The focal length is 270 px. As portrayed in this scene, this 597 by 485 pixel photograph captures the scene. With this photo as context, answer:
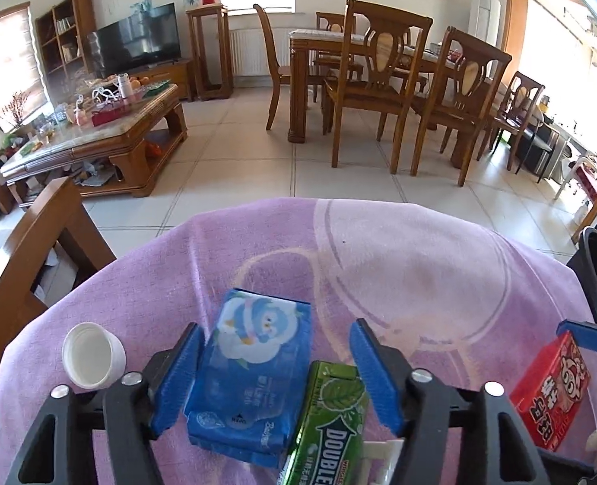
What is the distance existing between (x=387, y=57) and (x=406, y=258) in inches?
53.09

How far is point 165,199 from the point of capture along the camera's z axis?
4.274 feet

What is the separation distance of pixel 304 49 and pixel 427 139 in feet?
4.337

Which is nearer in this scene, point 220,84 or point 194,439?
point 194,439

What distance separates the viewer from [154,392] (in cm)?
6.3

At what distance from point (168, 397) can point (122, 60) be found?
360.6cm

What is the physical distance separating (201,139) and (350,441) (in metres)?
2.021

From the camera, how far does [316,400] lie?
9.6cm

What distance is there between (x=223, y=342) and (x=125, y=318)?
0.071 m

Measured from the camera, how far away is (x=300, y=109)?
1573mm

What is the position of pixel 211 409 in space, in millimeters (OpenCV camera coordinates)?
(-33, 66, 87)

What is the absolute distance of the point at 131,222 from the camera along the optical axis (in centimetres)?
117.9

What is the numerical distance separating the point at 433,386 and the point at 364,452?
0.053 m

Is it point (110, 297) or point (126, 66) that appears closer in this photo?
point (110, 297)

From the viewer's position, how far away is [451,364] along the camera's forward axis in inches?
4.86

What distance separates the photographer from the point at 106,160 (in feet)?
4.229

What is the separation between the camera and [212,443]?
0.079 metres

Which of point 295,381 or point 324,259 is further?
point 324,259

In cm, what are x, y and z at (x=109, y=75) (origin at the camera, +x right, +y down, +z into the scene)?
(-224.1, -212.6, 216.6)

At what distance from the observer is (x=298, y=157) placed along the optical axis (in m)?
1.605

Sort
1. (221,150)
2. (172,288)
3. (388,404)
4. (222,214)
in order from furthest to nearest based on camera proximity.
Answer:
(221,150) → (222,214) → (172,288) → (388,404)

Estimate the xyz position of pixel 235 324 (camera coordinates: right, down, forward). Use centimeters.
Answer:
(-2.8, 3.6, 11.3)

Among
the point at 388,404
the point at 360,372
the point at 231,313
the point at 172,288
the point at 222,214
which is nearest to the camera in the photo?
the point at 388,404
